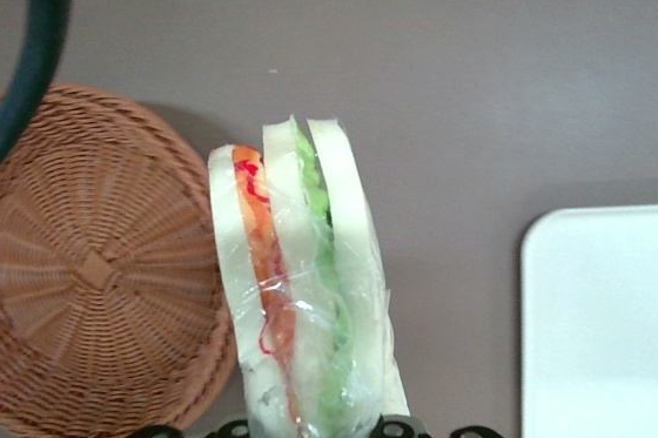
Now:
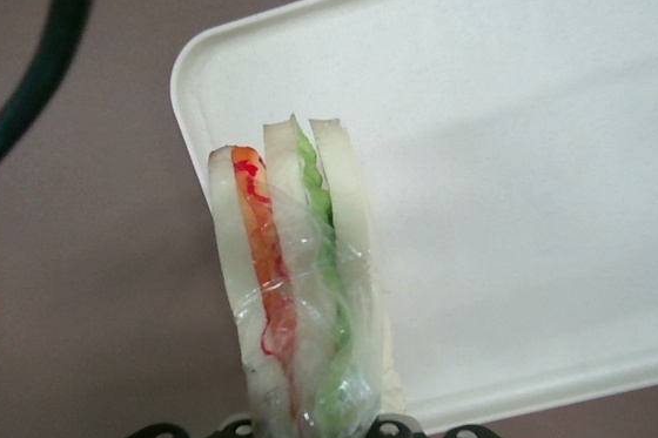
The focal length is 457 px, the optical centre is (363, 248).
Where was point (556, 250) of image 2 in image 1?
out of view
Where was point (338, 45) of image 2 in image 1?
[650, 233]
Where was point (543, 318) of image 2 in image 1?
out of view
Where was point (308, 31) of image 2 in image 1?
[632, 219]
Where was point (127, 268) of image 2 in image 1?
[435, 345]
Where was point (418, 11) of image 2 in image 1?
out of view
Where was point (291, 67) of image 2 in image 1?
[612, 239]
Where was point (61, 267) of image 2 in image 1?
hidden
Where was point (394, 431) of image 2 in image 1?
on the gripper
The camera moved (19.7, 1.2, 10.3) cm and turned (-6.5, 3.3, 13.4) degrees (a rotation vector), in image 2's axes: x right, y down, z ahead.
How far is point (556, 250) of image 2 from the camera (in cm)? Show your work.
Same point in image 1: out of view, so can't triangulate
Depth by eye ≈ 27.4 cm
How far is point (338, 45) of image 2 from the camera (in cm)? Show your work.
Same point in image 1: (650, 233)
Lens distortion: small
Corrected for the turn = (650, 233) rotated by (6.5, -3.3, -13.4) degrees = (603, 120)
Disparity in x = 603 − 338 = 265 px
Pixels from centre = 603 − 363 = 240 px
Depth = (focal length × move right − pixels from centre × move ahead) / disparity = (457 × 19.7 − 240 × 10.3) / 265 = (9002.9 − 2472) / 265 = 6530.9 / 265 = 24.6 cm
